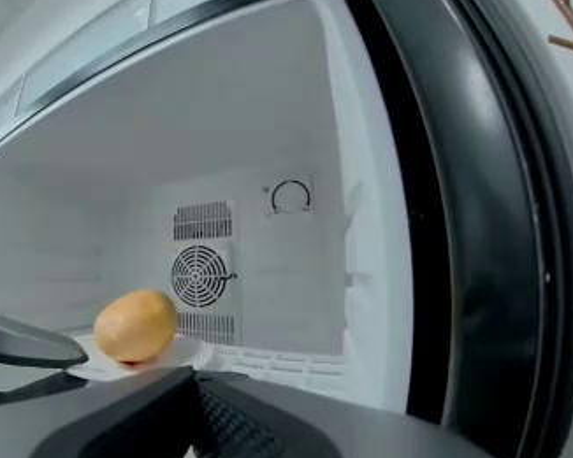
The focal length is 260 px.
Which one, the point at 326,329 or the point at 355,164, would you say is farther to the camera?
the point at 326,329

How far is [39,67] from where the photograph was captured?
962 millimetres

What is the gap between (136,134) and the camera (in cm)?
21.4

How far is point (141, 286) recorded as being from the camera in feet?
1.089

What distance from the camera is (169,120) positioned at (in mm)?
205

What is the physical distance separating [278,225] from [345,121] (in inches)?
7.36

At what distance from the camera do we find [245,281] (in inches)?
12.15

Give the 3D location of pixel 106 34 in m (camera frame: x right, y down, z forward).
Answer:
(-0.734, -0.921, 0.854)

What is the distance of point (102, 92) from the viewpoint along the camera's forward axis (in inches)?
5.97

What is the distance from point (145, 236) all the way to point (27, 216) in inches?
6.51

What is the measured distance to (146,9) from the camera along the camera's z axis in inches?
32.24

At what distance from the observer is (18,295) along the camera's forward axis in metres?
0.193

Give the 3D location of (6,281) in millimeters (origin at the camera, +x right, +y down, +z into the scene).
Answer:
(-302, 60, 180)

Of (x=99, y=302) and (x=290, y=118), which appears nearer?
(x=290, y=118)

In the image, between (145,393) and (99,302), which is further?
(99,302)

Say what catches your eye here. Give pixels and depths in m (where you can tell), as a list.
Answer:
- food [134, 325]: 0.171 m
- fan vent [203, 272]: 0.317 m
- plate [187, 357]

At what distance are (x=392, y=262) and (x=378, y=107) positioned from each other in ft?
0.195

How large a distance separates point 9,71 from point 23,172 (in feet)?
7.154
